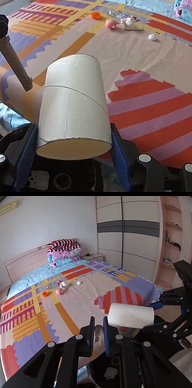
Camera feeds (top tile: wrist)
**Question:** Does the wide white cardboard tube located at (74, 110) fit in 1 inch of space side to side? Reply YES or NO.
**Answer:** NO

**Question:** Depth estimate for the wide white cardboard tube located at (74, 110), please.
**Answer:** 10.5 centimetres

